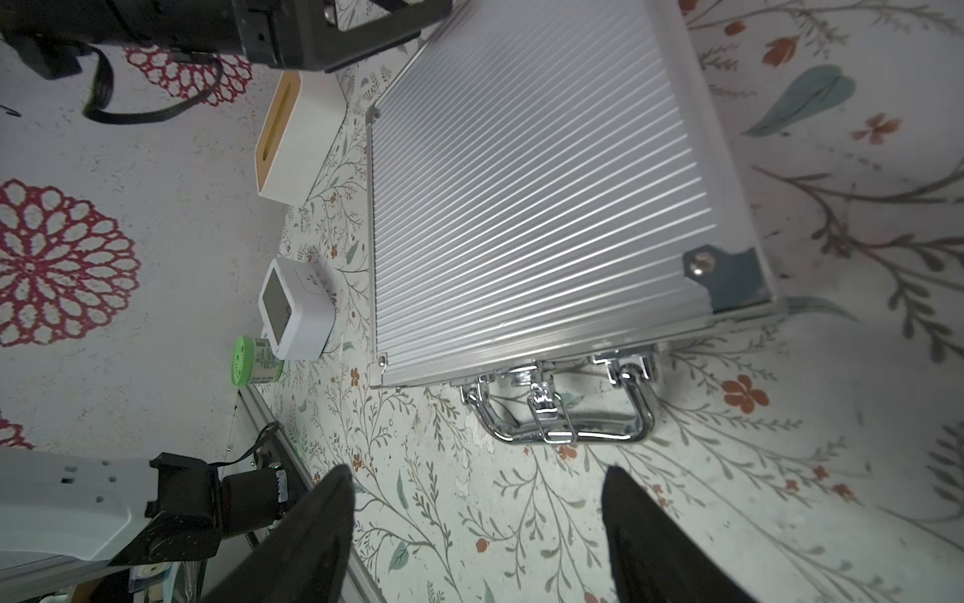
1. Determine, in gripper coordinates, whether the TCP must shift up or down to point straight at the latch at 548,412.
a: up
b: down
b
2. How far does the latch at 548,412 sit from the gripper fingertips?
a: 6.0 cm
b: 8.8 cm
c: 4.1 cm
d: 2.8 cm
b
